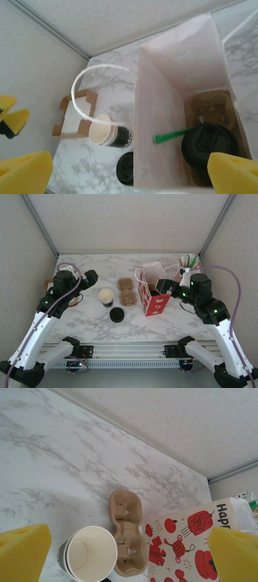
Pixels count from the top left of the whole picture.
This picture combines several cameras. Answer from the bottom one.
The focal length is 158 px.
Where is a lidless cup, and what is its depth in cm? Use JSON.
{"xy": [91, 554], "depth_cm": 34.1}
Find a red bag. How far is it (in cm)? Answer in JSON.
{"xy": [189, 537], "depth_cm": 36.2}
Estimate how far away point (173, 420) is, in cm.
59.6
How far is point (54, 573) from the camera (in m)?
0.321
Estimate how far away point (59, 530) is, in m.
0.357
